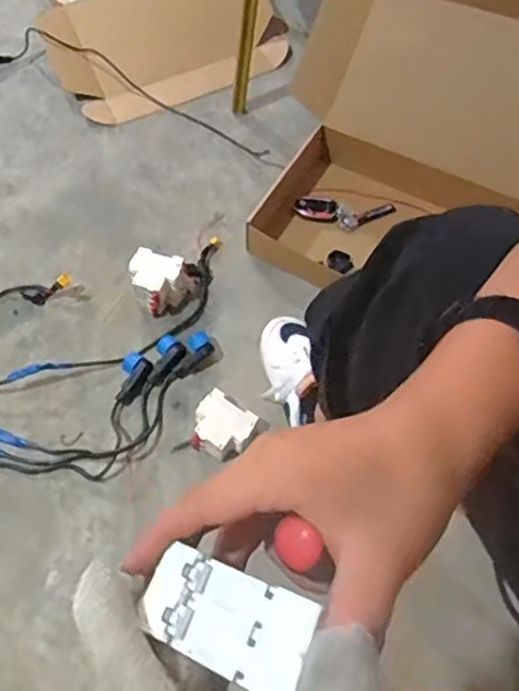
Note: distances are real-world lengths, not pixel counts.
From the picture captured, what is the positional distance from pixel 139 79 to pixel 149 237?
42.5 cm

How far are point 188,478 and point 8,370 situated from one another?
1.042 feet

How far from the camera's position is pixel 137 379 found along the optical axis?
0.94 m

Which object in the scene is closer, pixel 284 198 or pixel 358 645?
pixel 358 645

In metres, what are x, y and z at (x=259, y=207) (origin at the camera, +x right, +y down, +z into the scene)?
(-0.001, -0.237, 1.076)

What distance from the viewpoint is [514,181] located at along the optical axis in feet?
3.46

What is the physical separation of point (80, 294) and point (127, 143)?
1.164ft

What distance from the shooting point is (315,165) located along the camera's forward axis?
3.621 feet

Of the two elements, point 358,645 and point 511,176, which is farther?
point 511,176

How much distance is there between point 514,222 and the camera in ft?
1.54

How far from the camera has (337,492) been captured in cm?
29.2

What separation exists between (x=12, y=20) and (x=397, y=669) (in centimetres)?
143.3

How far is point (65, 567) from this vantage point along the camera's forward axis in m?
0.84

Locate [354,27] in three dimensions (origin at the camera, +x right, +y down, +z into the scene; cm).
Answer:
(18.0, -59.6, 113.1)

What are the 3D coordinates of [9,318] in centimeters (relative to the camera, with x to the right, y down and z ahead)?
(-39.3, -4.6, 99.7)

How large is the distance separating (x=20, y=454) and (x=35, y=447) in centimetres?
2.3

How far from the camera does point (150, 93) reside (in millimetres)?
1242

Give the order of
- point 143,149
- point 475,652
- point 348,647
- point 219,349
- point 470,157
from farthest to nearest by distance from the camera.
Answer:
point 143,149
point 470,157
point 219,349
point 475,652
point 348,647

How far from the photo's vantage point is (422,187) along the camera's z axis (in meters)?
1.10

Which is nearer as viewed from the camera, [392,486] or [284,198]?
[392,486]

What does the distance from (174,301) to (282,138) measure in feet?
1.39

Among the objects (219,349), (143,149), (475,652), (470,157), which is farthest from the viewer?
(143,149)

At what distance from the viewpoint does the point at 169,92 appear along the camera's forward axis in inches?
49.46
